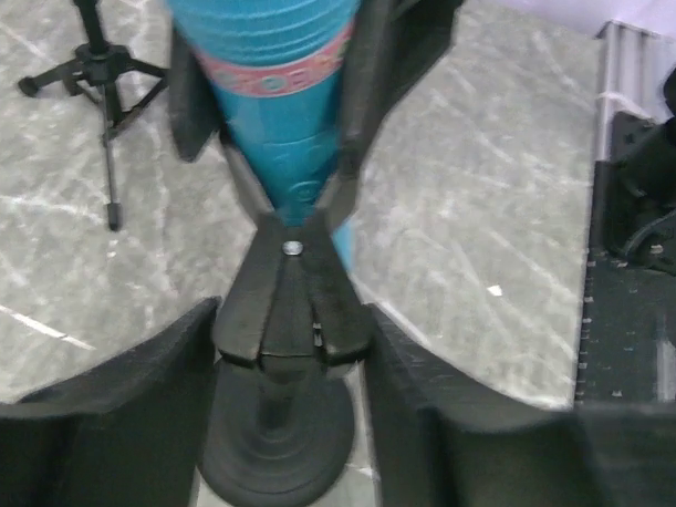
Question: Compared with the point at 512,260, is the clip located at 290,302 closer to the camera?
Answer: Yep

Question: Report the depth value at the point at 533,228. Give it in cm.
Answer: 44.2 cm

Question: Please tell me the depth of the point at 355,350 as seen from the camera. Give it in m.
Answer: 0.111 m

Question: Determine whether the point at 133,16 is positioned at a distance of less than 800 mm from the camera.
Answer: Yep

